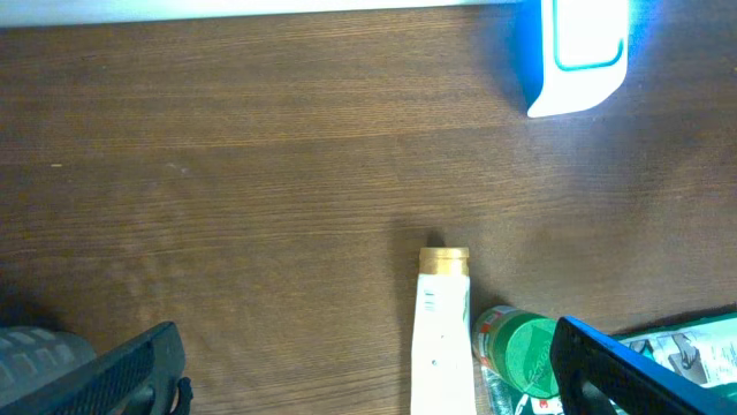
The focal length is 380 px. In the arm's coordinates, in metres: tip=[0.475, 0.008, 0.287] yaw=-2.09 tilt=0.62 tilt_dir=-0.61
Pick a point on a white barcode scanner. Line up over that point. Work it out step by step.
White barcode scanner: pixel (584, 29)
Going straight down, the gripper lands at: (349, 285)
Gap right in the image ≈ 0.221 m
Gap up in the image ≈ 0.248 m
Image right, in the arm's axes = (cos(yaw), sin(yaw)) = (cos(-2.09), sin(-2.09)) = (-0.496, -0.868)
Image up, in the arm's axes = (-sin(yaw), cos(yaw)) = (0.868, -0.496)
Move = gap right * image right + gap up * image up = 0.221 * (-0.496, -0.868) + 0.248 * (0.868, -0.496) = (0.106, -0.315) m
Target = tip + move = (0.475, 0.008) + (0.106, -0.315) = (0.581, -0.307) m
Distance to move = sqrt(0.106^2 + (-0.315)^2) = 0.332 m
Already lined up (within 0.02 m)? 0.332 >= 0.02, so no
